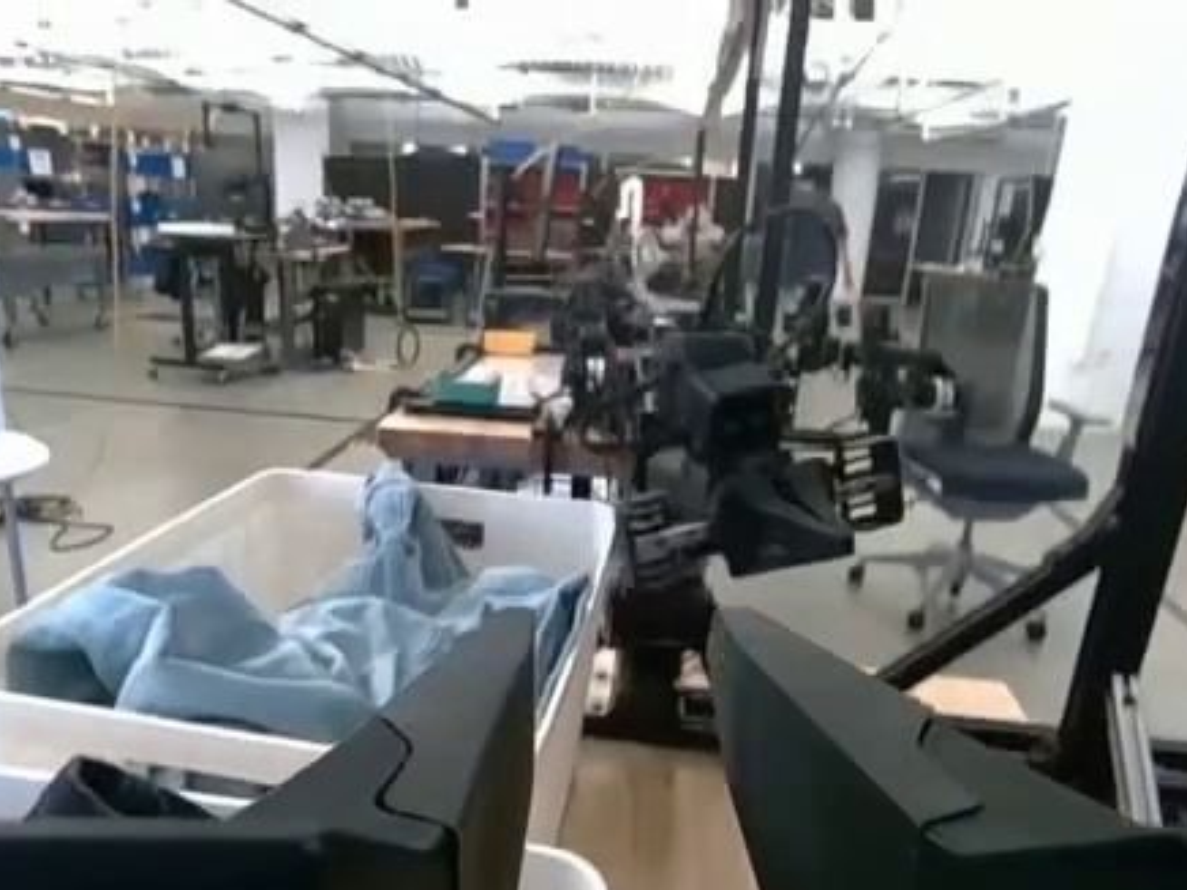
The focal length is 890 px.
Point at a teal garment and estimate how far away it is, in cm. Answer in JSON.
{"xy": [159, 643], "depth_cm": 42.8}
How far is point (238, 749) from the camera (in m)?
0.386
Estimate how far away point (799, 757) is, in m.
0.079
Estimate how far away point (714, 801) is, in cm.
70.3
